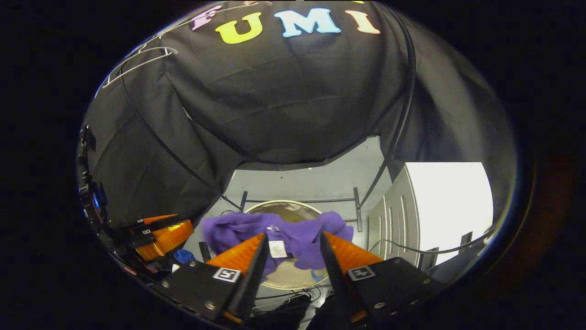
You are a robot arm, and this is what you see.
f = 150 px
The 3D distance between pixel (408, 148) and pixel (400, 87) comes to 54.5 centimetres.
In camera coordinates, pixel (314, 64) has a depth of 69.1 centimetres.
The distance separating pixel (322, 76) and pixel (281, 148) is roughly 74.0 centimetres.
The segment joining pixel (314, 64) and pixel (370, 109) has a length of 58.6 centimetres.
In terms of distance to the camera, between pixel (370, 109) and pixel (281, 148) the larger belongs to pixel (281, 148).
